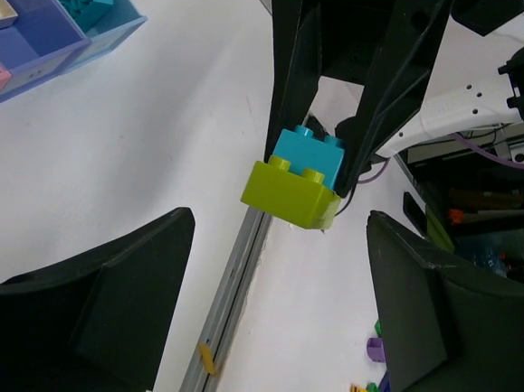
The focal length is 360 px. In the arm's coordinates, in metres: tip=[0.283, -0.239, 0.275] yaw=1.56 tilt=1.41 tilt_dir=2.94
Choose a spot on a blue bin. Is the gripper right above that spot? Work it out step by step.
Blue bin: pixel (123, 19)
Where the gripper would land: (275, 218)
Gap right in the image ≈ -0.022 m
Gap up in the image ≈ 0.248 m
Image right, in the arm's axes = (cos(yaw), sin(yaw)) = (cos(1.56), sin(1.56)) = (0.011, 1.000)
Image up, in the arm's axes = (-sin(yaw), cos(yaw)) = (-1.000, 0.011)
Move = gap right × image right + gap up × image up = -0.022 × (0.011, 1.000) + 0.248 × (-1.000, 0.011) = (-0.248, -0.019) m
New position = tip + move = (0.283, -0.239) + (-0.248, -0.019) = (0.035, -0.258) m
Length of the move = √((-0.248)² + (-0.019)²) = 0.249 m
Lined up (within 0.02 m)? 0.249 ≥ 0.02, so no
